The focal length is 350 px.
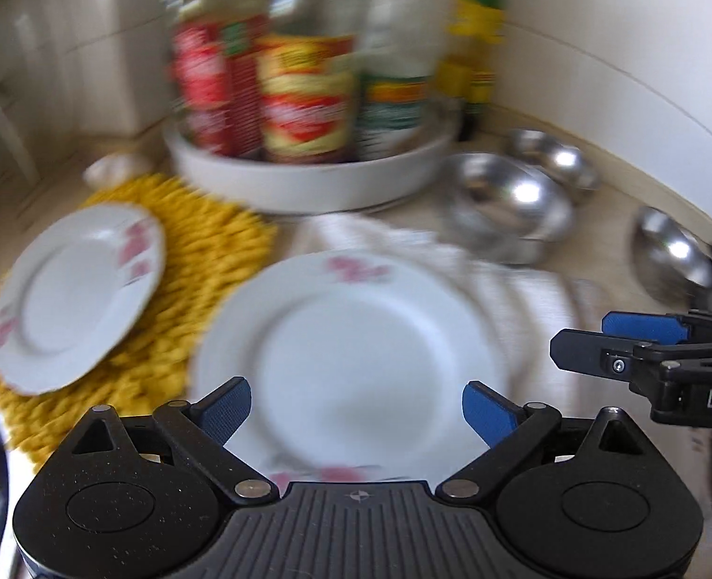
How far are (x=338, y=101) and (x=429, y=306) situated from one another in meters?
0.149

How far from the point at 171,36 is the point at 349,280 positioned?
34.6 cm

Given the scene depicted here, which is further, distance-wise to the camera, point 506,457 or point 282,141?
point 282,141

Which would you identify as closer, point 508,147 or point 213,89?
point 213,89

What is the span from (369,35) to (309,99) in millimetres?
66

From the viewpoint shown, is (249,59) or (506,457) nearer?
(506,457)

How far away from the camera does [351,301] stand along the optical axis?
8.88 inches

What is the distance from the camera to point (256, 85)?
20.7 centimetres

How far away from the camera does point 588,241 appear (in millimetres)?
308

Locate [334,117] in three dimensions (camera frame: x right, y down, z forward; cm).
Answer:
(-1.5, -11.7, 22.1)

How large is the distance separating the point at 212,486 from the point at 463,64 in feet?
1.364

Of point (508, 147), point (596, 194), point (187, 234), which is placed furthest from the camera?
point (596, 194)

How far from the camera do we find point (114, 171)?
0.874ft

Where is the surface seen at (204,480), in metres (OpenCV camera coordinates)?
(-0.032, 0.040, 0.062)

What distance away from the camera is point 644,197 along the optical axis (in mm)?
382

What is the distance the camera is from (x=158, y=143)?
324mm

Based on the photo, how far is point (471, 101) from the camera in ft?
1.153

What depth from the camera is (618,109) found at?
1.076 feet

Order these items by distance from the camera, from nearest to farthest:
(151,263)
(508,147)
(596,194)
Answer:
(151,263)
(508,147)
(596,194)

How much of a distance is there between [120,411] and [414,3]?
317 millimetres

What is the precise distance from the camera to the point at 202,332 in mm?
201

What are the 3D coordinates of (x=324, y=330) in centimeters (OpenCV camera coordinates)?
(-1.9, 2.4, 21.2)

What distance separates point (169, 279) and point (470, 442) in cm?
21.7
